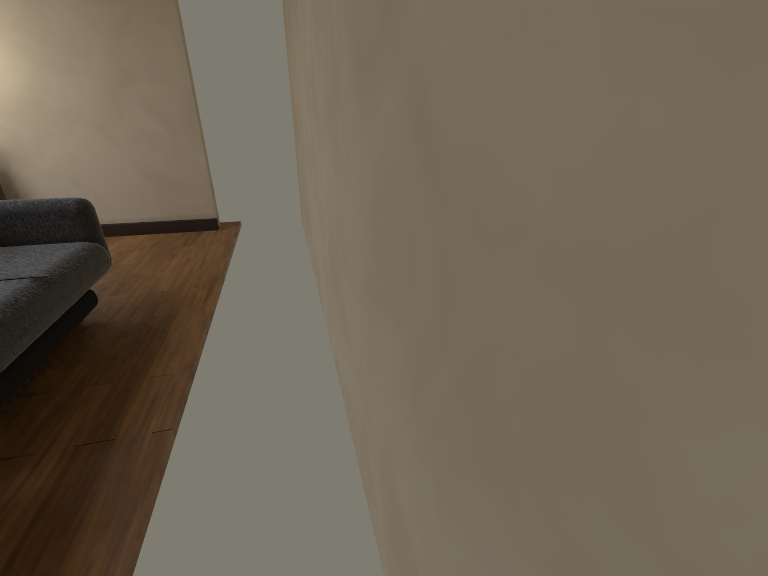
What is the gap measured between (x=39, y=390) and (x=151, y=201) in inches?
99.41

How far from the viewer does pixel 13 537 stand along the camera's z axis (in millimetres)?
1070

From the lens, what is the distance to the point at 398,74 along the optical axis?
45.6 centimetres

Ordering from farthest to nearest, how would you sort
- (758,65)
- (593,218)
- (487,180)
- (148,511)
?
(148,511), (487,180), (593,218), (758,65)

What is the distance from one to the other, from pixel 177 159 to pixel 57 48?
113.0cm

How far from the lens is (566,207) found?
0.205 meters

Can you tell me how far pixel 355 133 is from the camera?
750 mm

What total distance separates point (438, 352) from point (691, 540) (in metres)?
0.277

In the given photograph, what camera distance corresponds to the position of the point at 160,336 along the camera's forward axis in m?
2.033

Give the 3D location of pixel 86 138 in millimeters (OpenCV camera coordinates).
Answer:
(-2691, -1353, 3293)

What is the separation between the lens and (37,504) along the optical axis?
1.161 metres

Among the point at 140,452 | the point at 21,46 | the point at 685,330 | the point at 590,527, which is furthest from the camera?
the point at 21,46

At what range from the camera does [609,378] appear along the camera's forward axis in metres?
0.189

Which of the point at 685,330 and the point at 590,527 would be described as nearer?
the point at 685,330

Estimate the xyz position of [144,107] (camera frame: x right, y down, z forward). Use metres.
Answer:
(-2.176, -1.640, 3.307)

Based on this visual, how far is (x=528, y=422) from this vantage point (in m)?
0.262

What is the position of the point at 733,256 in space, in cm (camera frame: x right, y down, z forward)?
(12.5, -1.1, 13.0)

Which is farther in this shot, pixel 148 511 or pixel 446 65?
pixel 148 511

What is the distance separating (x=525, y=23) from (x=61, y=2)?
14.137 feet

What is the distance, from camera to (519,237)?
250mm

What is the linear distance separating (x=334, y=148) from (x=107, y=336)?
1827 mm

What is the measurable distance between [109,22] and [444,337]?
416.5 cm

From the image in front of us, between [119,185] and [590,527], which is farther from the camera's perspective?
[119,185]
